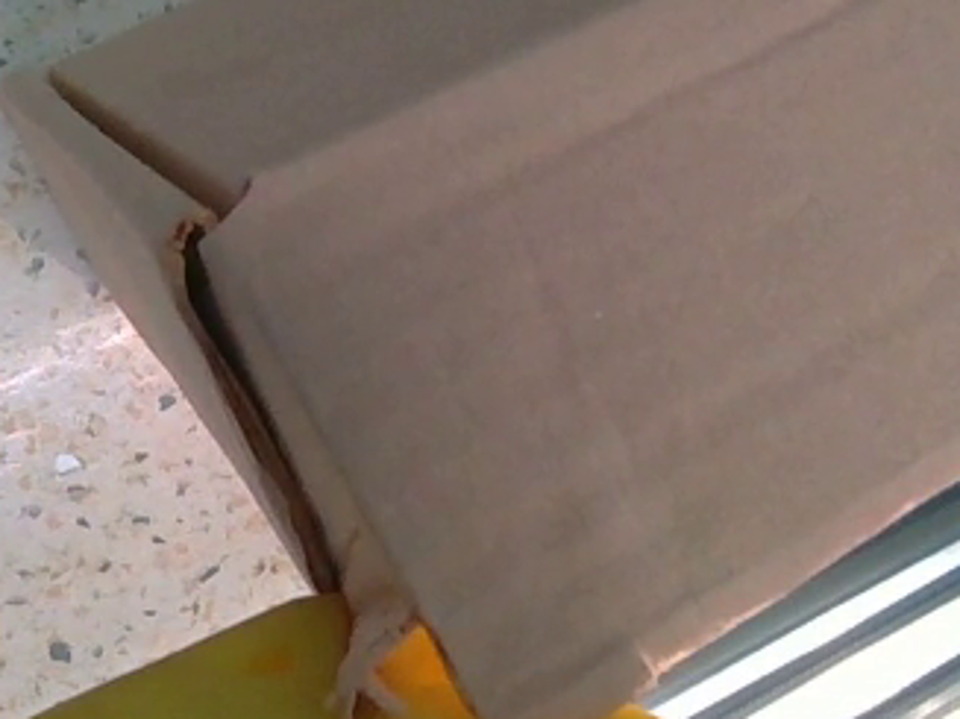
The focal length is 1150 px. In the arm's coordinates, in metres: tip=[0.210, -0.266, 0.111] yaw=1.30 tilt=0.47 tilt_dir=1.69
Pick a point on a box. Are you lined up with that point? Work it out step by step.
Box: pixel (779, 195)
Going straight down, the gripper lands at: (87, 298)
Error right in the picture ≈ 0.025 m
Error up in the picture ≈ 0.040 m
Picture right, in the arm's axes = (cos(yaw), sin(yaw)) = (cos(1.30), sin(1.30)) = (0.267, 0.964)
Picture up, in the arm's axes = (-sin(yaw), cos(yaw)) = (-0.964, 0.267)
Move = error right × picture right + error up × picture up = 0.025 × (0.267, 0.964) + 0.040 × (-0.964, 0.267) = (-0.032, 0.035) m
Goal = tip + move = (0.210, -0.266) + (-0.032, 0.035) = (0.178, -0.231) m
Distance to move = √((-0.032)² + 0.035²) = 0.047 m
Lined up (within 0.02 m)? 0.047 ≥ 0.02, so no
